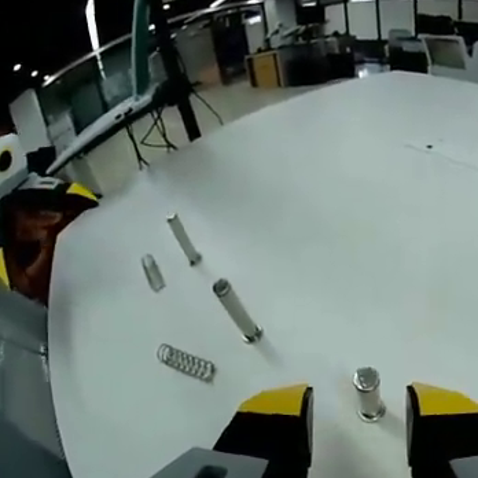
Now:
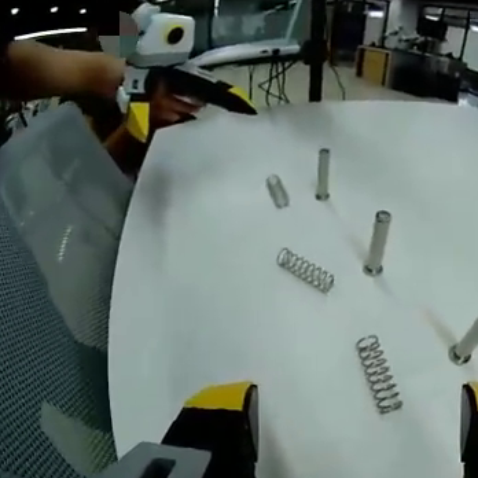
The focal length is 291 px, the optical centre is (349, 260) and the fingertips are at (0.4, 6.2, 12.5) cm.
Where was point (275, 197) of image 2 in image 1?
[151, 280]
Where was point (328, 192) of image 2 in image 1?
[200, 254]
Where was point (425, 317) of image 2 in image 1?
[322, 373]
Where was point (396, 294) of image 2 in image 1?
[282, 356]
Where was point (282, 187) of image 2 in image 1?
[156, 267]
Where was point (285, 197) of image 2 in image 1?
[159, 277]
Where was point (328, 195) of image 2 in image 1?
[200, 257]
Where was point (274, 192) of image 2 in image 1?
[150, 276]
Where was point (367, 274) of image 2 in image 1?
[249, 342]
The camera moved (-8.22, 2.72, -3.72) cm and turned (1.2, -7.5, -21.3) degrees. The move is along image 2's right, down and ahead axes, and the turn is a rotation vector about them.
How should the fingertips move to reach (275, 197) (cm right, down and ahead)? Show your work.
In image 1: (151, 280)
Lens distortion: too large to triangulate
Estimated depth ≈ 31.0 cm
Right of the camera ≈ -8.2 cm
Down from the camera ≈ -7.0 cm
Offset = (right, down, depth) − fingertips = (-8.2, -7.0, 31.0) − (0.4, 6.2, 12.5) = (-8.6, -13.2, 18.5) cm
If I closed now, would that point be between the fingertips? no
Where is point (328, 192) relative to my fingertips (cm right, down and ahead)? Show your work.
In image 1: (200, 254)
Lens distortion: too large to triangulate
Estimated depth ≈ 32.6 cm
Right of the camera = (x − centre x) × depth ÷ focal length = (328 − 349) × 32.6 ÷ 291 = -2.4 cm
Down from the camera = (y − centre y) × depth ÷ focal length = (192 − 260) × 32.6 ÷ 291 = -7.6 cm
Offset = (right, down, depth) − fingertips = (-2.4, -7.6, 32.6) − (0.4, 6.2, 12.5) = (-2.8, -13.8, 20.1) cm
If I closed now, would that point be between the fingertips? no
